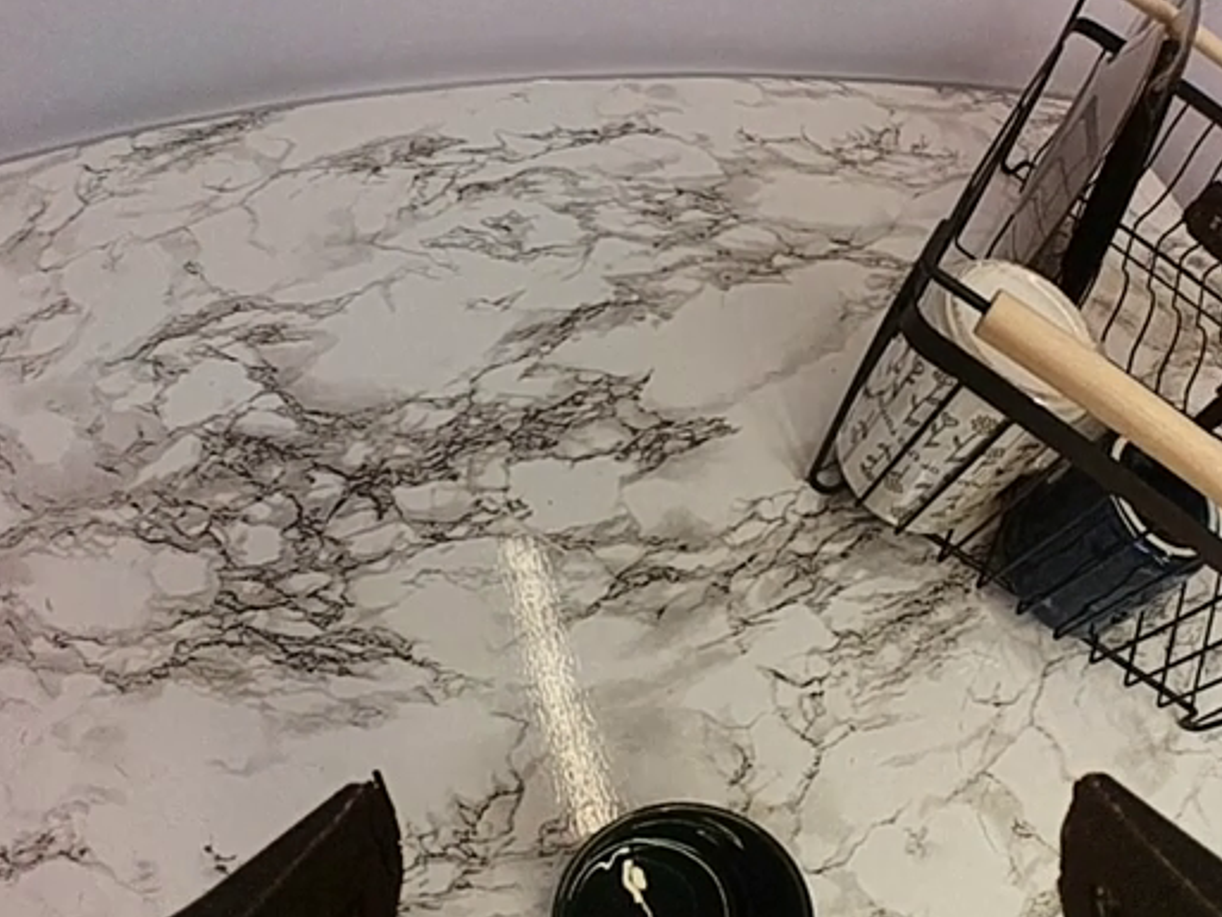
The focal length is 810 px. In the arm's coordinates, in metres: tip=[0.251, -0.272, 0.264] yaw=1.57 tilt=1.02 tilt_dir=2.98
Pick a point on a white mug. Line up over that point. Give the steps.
White mug: pixel (908, 389)
Going straight down, the gripper lands at: (595, 861)
Gap right in the image ≈ 0.118 m
Gap up in the image ≈ 0.186 m
Image right, in the arm's axes = (cos(yaw), sin(yaw)) = (cos(1.57), sin(1.57)) = (0.001, 1.000)
Image up, in the arm's axes = (-sin(yaw), cos(yaw)) = (-1.000, 0.001)
Move = gap right × image right + gap up × image up = 0.118 × (0.001, 1.000) + 0.186 × (-1.000, 0.001) = (-0.186, 0.118) m
New position = tip + move = (0.251, -0.272) + (-0.186, 0.118) = (0.065, -0.154) m
Distance to move = √((-0.186)² + 0.118²) = 0.220 m
Lined up already (within 0.02 m)? 0.220 ≥ 0.02, so no
